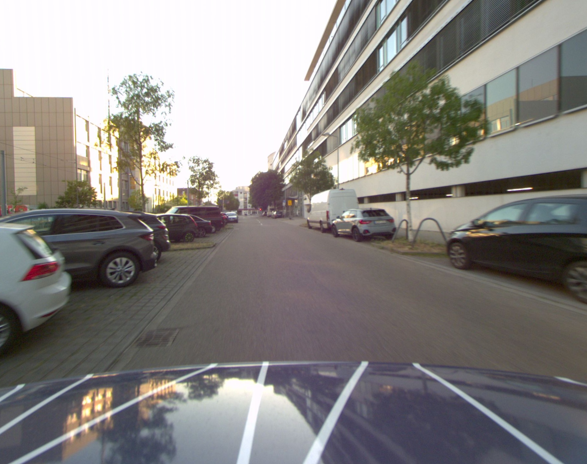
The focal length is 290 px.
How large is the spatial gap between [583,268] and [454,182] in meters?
10.7

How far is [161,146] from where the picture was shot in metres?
11.0

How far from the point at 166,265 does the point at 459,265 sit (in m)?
7.87

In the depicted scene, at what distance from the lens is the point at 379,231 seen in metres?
12.6

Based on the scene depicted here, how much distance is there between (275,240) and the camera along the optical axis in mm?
15832

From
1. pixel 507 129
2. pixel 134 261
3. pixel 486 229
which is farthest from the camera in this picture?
pixel 507 129

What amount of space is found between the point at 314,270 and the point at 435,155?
5.04 meters

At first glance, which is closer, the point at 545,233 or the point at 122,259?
the point at 545,233

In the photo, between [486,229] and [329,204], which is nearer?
[486,229]

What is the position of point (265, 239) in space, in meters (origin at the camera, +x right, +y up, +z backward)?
(-1.70, -0.39, -16.87)

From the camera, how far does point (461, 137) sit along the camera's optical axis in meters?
9.05

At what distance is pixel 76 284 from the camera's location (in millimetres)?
5160

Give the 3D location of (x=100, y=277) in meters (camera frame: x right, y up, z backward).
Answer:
(-3.78, -0.89, -5.43)

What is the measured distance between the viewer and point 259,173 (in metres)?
60.2

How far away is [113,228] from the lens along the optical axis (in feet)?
18.8

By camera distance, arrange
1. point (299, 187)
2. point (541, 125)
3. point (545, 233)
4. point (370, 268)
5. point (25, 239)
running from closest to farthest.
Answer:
point (25, 239) < point (545, 233) < point (370, 268) < point (541, 125) < point (299, 187)

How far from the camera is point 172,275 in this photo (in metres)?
7.65

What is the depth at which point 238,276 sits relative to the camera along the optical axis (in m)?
7.56

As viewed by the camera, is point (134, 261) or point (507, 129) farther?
point (507, 129)

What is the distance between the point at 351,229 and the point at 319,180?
42.3 feet

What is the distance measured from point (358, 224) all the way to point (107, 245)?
9733mm

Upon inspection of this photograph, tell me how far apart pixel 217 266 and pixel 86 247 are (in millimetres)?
4074

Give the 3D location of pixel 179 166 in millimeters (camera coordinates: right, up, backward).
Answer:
(-4818, 2739, -11725)
